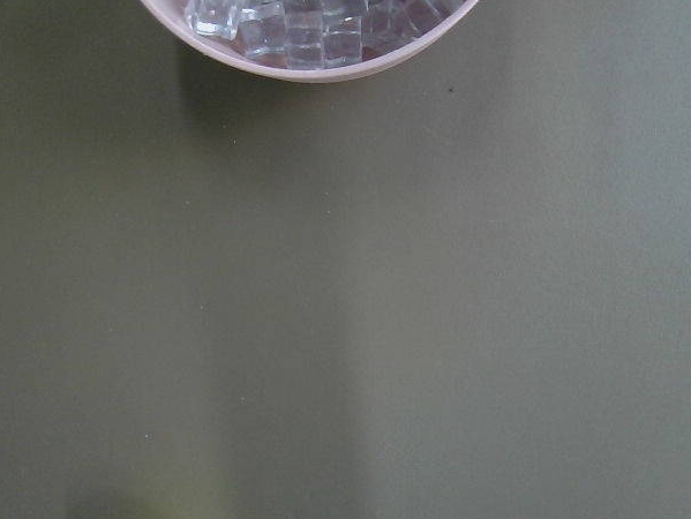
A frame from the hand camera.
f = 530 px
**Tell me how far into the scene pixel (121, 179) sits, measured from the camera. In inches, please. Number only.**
13.7

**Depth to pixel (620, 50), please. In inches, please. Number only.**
12.2

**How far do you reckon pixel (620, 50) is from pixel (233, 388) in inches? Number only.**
12.4

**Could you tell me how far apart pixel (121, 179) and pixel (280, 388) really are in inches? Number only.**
6.7

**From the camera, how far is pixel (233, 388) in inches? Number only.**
13.8

